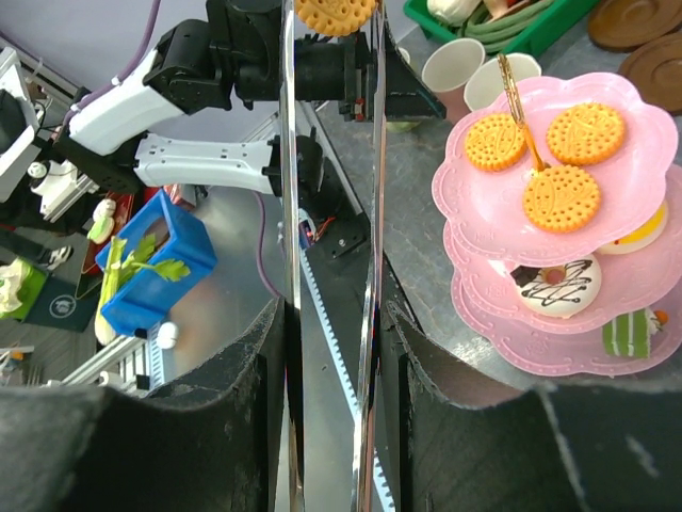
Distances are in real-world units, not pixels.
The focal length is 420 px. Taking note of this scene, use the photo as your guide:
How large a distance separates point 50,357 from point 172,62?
2959mm

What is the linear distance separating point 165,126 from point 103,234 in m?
0.35

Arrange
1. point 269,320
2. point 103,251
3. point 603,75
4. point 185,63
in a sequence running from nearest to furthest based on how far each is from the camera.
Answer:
point 269,320, point 603,75, point 185,63, point 103,251

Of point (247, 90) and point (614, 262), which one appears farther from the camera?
point (247, 90)

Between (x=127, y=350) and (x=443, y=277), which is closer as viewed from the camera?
(x=443, y=277)

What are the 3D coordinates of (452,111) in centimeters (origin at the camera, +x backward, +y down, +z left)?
(-55.9, -19.6, -15.2)

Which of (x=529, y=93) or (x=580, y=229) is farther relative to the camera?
(x=529, y=93)

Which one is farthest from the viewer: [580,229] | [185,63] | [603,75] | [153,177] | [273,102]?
[273,102]

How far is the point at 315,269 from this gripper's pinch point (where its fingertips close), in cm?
50.7

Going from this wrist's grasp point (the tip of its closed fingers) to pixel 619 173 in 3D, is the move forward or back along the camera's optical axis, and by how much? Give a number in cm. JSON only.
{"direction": "forward", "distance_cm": 12.1}

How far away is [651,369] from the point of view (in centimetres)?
39.0

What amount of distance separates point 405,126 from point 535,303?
39.3 cm

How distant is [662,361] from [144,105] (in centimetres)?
57.4

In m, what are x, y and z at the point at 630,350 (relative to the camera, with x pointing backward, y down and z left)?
(-0.374, 0.084, -0.264)

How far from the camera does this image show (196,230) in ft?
2.65

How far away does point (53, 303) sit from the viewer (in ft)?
8.01

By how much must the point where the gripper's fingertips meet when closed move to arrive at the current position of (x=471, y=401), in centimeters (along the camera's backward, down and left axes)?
(10.9, -0.3, -1.5)

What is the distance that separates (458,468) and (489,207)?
286mm

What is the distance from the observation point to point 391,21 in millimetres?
773

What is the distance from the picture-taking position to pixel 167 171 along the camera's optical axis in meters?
0.58

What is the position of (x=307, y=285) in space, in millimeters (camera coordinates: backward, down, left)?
(-654, 43, 50)

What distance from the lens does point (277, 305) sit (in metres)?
0.13

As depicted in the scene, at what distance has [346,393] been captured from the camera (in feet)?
1.80

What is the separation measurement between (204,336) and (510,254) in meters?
0.59

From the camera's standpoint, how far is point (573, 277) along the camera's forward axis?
0.33 meters

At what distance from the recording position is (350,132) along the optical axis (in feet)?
2.42

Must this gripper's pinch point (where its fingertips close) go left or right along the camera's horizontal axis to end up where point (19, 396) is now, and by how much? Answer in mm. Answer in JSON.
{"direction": "left", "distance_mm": 24}
